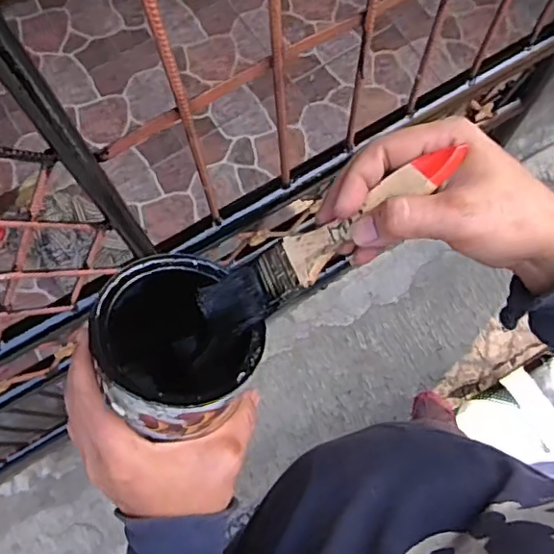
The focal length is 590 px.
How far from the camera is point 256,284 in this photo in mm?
342

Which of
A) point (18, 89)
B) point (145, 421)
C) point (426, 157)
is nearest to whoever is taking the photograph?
point (426, 157)

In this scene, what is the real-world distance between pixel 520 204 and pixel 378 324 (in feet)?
4.78

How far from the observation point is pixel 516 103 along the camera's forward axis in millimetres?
1141

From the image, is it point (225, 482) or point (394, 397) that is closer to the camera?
point (225, 482)

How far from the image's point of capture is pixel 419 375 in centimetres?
174.4

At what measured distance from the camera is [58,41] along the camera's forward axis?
1.90 m

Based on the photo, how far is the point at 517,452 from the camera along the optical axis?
1.35m

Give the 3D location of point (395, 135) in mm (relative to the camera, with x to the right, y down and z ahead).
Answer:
(62, -74, 305)

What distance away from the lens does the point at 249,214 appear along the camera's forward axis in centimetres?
90.2

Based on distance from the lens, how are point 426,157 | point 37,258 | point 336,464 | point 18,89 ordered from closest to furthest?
point 426,157
point 336,464
point 18,89
point 37,258

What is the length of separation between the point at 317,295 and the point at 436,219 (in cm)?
140.0

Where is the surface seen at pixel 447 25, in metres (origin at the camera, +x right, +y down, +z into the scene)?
(0.532, -0.784, 1.828)

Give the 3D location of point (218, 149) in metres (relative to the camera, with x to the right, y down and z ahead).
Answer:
(-0.177, -0.388, 1.786)

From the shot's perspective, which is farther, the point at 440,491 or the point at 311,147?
the point at 311,147

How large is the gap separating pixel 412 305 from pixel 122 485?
4.930 ft

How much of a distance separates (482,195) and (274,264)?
11.9 cm

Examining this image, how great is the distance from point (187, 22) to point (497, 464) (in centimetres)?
174.5

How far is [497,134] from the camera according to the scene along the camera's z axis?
1.19m

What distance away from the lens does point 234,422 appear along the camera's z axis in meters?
0.37

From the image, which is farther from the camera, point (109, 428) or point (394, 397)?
point (394, 397)

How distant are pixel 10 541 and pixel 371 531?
1.57m

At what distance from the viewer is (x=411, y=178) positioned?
0.30 meters
